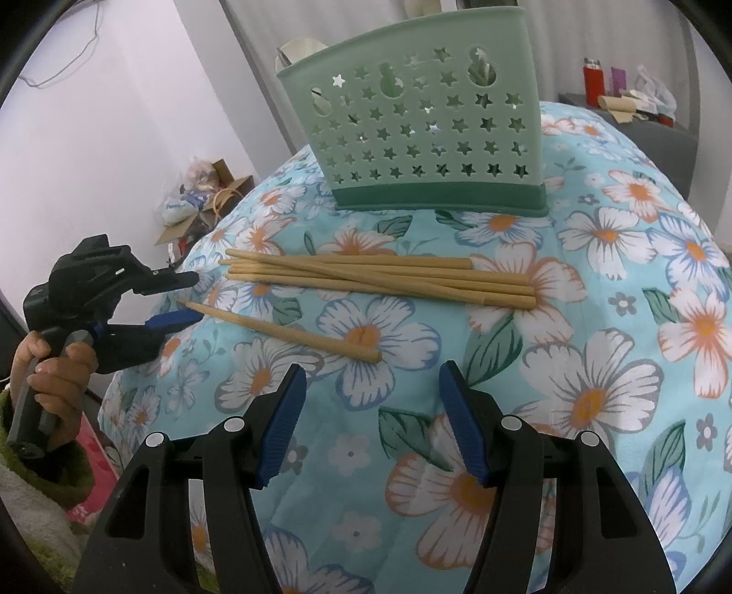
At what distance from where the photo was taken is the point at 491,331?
11.7 cm

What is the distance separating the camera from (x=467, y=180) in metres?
0.170

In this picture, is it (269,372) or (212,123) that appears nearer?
(269,372)

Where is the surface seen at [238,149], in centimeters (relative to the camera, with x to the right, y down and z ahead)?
(-61.3, -68.7, 103.1)

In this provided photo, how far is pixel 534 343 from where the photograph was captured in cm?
10.6

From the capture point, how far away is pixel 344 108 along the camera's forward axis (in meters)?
0.164

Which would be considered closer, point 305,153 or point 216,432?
point 216,432

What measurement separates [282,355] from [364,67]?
0.181 m

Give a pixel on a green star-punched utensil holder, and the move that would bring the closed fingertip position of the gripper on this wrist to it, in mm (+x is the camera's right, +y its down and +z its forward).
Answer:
(426, 137), offset (33, -143, 30)

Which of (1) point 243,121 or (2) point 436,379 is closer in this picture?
(2) point 436,379

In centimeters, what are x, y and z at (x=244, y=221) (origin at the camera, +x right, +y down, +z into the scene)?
(-13.4, -8.2, 26.0)

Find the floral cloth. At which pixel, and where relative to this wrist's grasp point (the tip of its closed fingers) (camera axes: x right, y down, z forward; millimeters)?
(595, 366), offset (90, -10, -42)

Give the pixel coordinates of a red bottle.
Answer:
(591, 78)

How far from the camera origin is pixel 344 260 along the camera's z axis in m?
0.175

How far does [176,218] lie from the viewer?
101.9 centimetres

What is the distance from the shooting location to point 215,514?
4.0 cm

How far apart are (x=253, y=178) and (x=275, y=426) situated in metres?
1.348

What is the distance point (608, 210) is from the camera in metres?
0.131

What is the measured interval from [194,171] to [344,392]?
4.860 feet

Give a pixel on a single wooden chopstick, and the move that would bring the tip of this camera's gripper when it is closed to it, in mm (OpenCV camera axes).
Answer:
[284, 330], offset (-52, -20, 25)

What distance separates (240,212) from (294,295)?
0.190m
